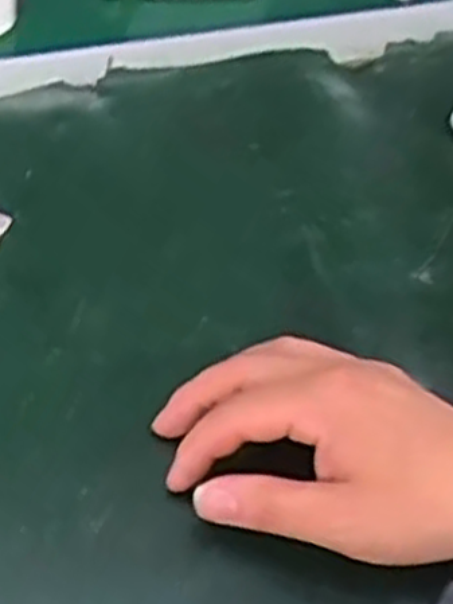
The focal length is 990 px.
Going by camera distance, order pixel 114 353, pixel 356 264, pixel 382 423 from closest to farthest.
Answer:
1. pixel 382 423
2. pixel 114 353
3. pixel 356 264

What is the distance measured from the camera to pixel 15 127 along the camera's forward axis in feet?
1.595

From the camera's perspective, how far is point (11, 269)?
44.1 cm

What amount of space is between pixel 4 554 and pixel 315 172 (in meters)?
0.247

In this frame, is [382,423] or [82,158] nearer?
[382,423]

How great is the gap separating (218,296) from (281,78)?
14.6cm

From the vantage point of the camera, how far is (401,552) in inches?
12.96

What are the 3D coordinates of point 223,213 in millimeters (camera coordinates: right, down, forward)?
(-2, -40, 474)

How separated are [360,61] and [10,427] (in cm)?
30.6

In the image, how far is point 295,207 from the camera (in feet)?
1.568

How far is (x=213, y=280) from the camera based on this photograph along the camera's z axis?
448mm

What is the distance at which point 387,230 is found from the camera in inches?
18.94

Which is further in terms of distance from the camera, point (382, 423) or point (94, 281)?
point (94, 281)

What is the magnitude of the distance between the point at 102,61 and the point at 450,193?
0.191m

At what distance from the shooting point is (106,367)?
40.7 centimetres

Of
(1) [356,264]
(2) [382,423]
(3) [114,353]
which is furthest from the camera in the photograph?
(1) [356,264]

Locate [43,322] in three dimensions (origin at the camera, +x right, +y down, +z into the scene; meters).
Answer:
(-0.078, 0.008, 0.421)

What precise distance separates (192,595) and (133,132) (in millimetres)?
241

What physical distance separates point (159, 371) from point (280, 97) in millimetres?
183

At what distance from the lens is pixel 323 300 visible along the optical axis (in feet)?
1.434

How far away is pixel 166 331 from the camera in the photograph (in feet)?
1.405

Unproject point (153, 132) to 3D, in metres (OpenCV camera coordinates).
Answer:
(-0.036, -0.081, 0.498)
